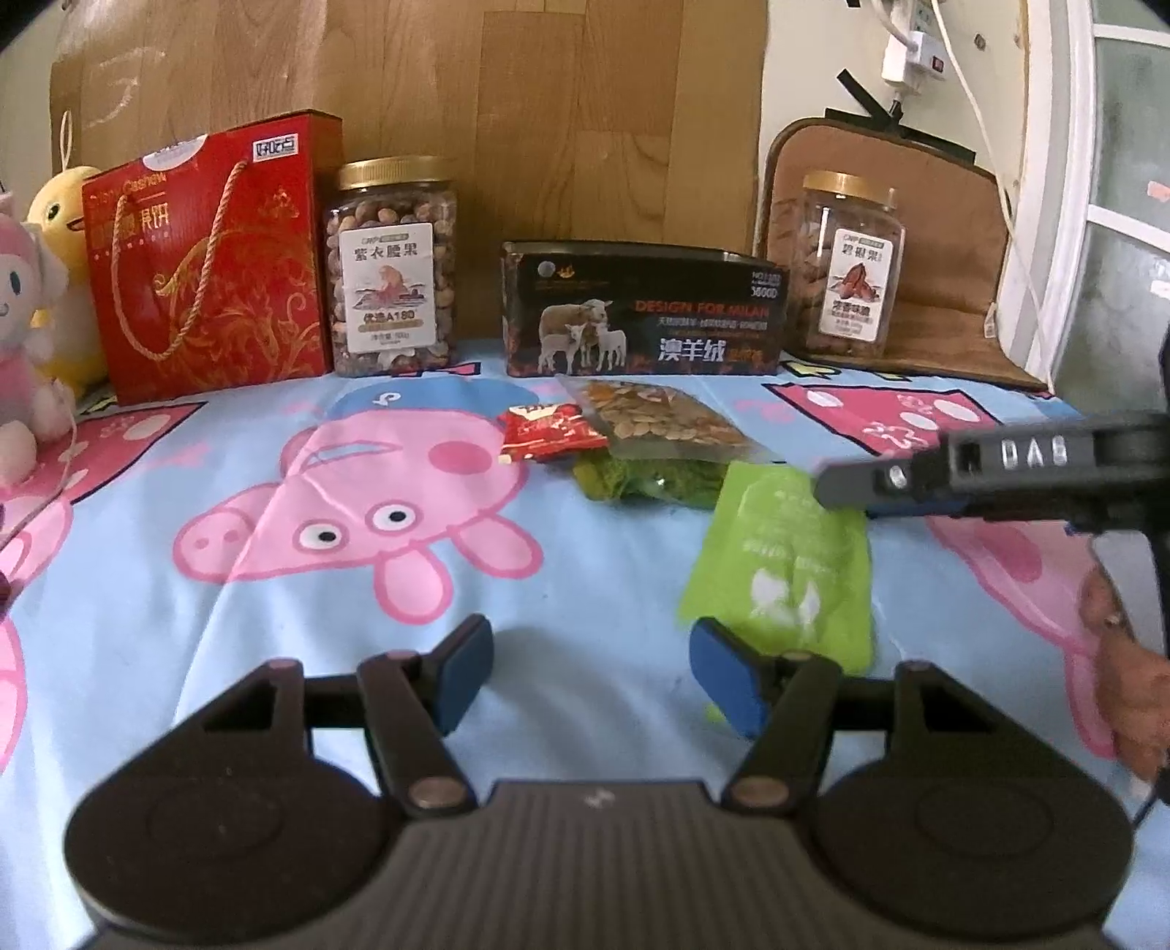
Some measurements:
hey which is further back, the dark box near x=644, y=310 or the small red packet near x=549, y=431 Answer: The dark box.
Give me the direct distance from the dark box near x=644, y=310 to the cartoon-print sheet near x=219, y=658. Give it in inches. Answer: About 12.2 inches.
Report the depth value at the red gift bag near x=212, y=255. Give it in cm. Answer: About 27.8 centimetres.
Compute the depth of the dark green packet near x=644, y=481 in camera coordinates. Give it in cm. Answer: About 21.9 centimetres.
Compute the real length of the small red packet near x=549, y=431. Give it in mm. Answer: About 40 millimetres.
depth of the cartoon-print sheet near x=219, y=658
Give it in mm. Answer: About 139 millimetres.
